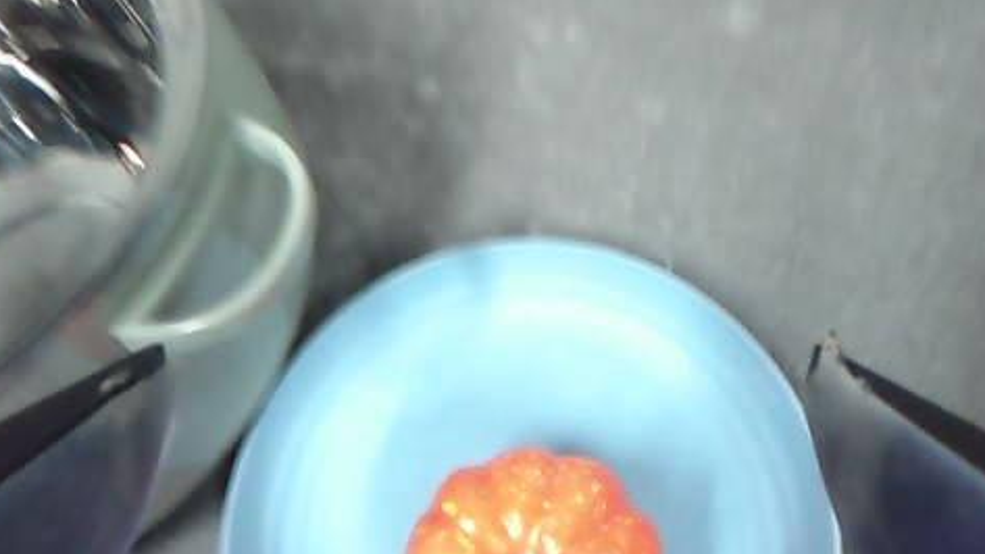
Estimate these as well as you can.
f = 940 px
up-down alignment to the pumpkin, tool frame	11.8cm down
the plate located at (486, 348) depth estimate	36.0cm
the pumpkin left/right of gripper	right
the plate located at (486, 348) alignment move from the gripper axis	0.1cm left, then 11.5cm down
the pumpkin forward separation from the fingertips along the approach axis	10.3cm
